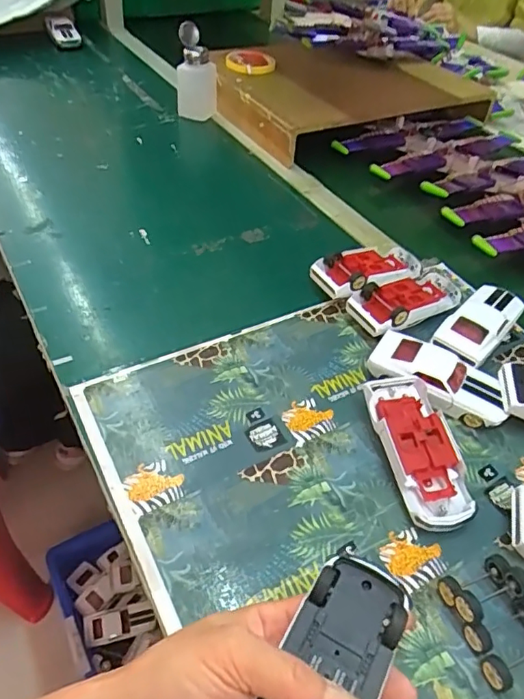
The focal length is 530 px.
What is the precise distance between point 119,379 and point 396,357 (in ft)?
0.85

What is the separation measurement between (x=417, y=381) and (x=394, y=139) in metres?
0.53

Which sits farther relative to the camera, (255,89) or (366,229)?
(255,89)

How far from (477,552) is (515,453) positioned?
107 millimetres

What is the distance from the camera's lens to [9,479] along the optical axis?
124.7cm

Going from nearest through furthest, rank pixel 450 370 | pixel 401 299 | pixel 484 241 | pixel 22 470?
1. pixel 450 370
2. pixel 401 299
3. pixel 484 241
4. pixel 22 470

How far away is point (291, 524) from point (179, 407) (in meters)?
0.14

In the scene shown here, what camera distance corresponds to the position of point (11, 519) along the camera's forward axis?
46.83 inches

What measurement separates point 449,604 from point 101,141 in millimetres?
789

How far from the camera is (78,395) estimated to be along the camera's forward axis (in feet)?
1.57

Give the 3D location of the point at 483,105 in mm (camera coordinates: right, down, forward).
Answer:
(393, -433, 946)

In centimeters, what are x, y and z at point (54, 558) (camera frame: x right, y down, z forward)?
(-40.7, 41.0, 104.4)

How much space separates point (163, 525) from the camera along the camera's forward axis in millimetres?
397

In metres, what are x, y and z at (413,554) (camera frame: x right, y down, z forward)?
(0.112, 0.152, 0.395)

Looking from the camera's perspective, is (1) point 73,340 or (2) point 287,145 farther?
(2) point 287,145

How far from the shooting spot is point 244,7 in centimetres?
146.0

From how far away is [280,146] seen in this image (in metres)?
0.80

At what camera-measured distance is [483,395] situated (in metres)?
0.48

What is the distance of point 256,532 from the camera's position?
39.7 centimetres

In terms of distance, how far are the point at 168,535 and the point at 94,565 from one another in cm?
78.5

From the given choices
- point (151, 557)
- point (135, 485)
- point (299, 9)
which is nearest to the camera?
point (151, 557)

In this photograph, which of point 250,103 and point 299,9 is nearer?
point 250,103

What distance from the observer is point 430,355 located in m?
0.49
